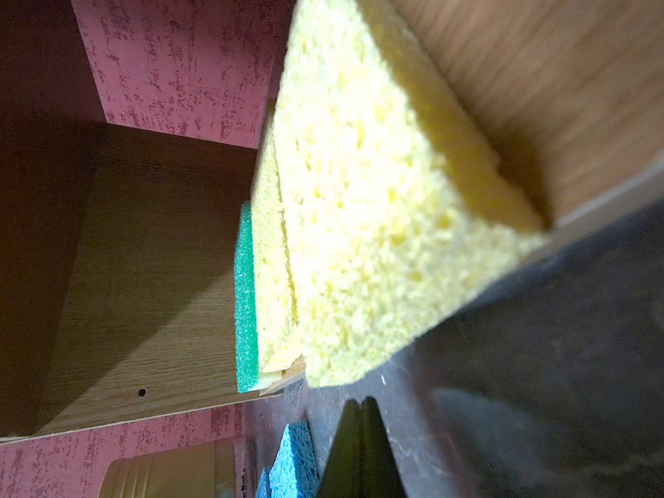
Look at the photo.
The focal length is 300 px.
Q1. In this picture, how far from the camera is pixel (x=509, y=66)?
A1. 1.8 in.

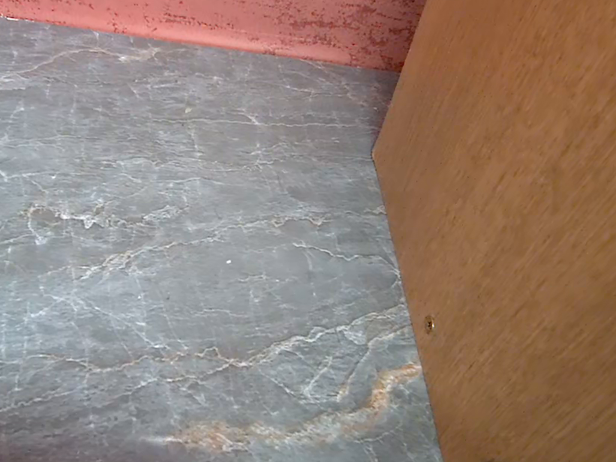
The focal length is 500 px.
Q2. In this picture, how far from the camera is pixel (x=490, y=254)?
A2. 7.9 in.

